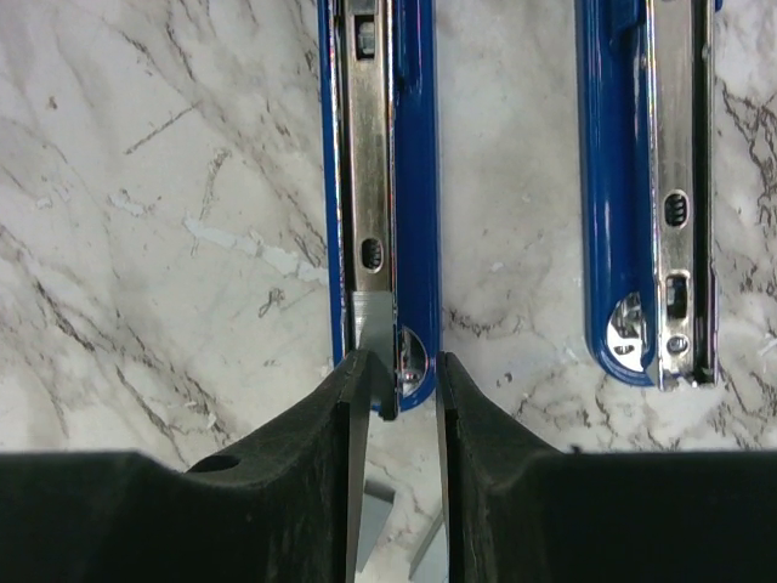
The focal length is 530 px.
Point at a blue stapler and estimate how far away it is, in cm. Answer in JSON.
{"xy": [645, 37], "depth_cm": 12.7}
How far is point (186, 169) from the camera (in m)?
0.17
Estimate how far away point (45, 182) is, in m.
0.18
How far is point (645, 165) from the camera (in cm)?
13.6
